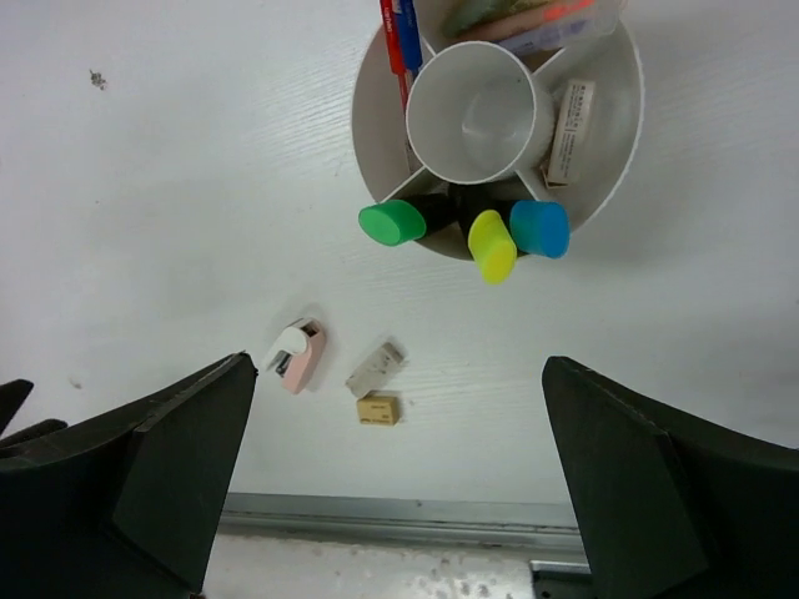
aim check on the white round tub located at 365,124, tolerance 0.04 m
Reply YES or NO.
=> YES
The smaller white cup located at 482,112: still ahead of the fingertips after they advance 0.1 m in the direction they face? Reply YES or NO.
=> YES
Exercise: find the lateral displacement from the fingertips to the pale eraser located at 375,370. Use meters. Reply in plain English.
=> That's 0.017 m left.
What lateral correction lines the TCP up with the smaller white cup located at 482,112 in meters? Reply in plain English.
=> Something like 0.052 m right.
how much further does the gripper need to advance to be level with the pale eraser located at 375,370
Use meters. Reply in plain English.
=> Approx. 0.138 m.
